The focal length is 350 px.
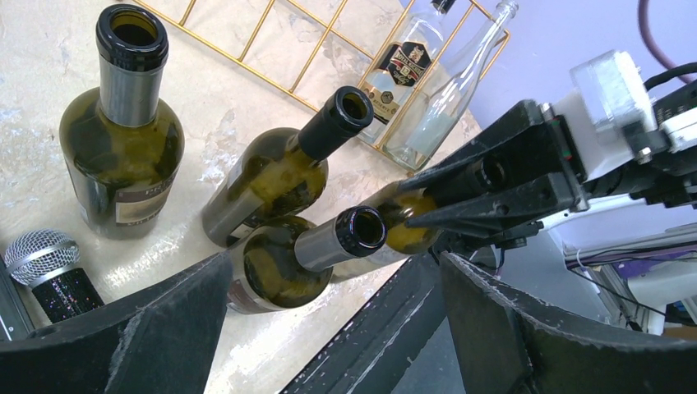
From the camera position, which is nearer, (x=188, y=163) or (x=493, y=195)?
(x=493, y=195)

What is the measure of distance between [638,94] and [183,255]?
16.89 inches

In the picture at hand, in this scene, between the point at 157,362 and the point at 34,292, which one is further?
the point at 34,292

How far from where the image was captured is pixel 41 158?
0.361m

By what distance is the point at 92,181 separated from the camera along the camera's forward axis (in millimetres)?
236

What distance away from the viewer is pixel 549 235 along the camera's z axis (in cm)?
83.5

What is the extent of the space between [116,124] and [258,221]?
0.143m

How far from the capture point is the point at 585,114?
21.4 centimetres

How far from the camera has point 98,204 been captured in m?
0.272

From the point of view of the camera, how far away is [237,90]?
511 mm

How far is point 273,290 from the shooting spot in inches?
10.10

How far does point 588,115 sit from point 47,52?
1.735 feet

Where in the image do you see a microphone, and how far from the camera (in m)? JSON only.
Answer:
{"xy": [42, 263], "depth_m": 0.301}

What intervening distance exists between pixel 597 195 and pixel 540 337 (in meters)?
0.221

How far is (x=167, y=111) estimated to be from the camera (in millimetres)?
244

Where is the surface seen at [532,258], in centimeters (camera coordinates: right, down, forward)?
(38.9, 12.9, 76.7)

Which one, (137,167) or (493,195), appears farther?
(493,195)

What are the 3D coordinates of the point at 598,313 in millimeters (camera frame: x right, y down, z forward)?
(592, 276, 844)
